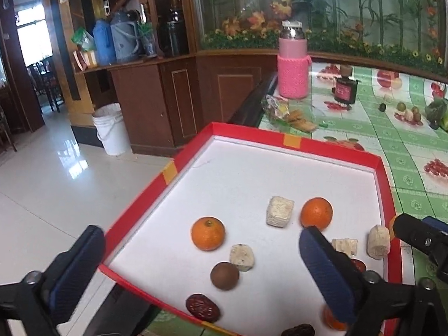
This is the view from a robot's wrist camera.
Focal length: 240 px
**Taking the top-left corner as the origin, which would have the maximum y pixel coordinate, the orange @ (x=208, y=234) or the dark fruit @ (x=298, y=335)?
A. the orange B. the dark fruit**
B.

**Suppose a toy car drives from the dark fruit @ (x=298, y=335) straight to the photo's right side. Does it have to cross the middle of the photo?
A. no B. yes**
A.

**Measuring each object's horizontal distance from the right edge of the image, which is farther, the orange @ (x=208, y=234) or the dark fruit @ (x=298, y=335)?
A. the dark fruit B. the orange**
B.

